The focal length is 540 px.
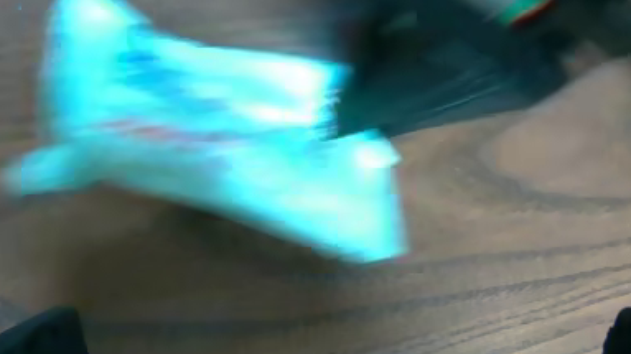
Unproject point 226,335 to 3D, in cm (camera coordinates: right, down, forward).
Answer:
(-3.1, 5.5, 19.0)

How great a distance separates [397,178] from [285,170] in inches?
2.30

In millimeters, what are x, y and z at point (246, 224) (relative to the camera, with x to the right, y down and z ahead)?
(-26, 18, 204)

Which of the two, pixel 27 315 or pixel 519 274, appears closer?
pixel 27 315

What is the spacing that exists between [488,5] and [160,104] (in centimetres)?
10.5

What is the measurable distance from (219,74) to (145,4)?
70 millimetres

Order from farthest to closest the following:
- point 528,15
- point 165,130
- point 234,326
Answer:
point 234,326, point 165,130, point 528,15

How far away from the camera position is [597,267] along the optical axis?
0.216 m

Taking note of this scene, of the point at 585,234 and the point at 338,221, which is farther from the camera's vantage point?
the point at 585,234

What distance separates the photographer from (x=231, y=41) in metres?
0.228

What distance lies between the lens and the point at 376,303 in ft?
0.657

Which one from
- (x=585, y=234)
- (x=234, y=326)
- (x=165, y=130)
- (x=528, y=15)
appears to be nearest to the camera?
(x=528, y=15)

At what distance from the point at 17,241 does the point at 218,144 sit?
0.267 feet

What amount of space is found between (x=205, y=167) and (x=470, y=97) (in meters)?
0.084

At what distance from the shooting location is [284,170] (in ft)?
0.585

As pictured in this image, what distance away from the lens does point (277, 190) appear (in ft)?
0.583

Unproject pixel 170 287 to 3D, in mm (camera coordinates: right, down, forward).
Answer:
(-51, 39, 192)

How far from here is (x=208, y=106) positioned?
178 mm

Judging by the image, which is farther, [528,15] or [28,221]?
[28,221]

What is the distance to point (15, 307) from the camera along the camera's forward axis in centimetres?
18.4

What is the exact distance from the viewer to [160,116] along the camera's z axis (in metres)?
0.172

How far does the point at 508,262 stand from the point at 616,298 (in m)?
0.048

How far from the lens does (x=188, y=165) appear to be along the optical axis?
172 mm
